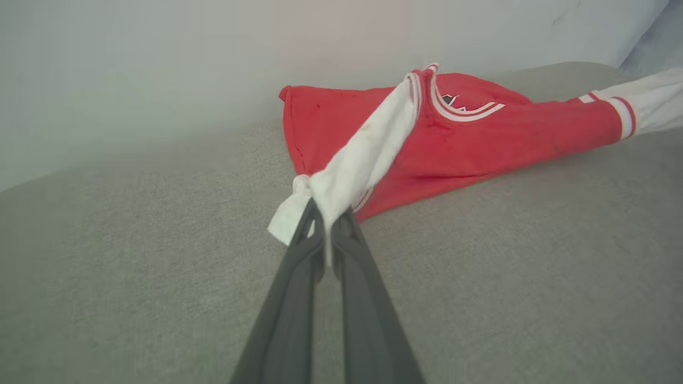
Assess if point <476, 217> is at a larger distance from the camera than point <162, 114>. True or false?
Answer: false
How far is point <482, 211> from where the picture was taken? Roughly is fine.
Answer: 23 centimetres
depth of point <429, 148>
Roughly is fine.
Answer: 26 centimetres
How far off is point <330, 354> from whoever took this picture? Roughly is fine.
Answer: 16 centimetres
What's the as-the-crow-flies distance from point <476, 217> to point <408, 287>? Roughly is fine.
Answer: 9 centimetres
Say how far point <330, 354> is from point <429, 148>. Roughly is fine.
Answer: 20 centimetres
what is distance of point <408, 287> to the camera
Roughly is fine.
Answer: 19 centimetres
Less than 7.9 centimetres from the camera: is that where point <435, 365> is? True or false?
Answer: false
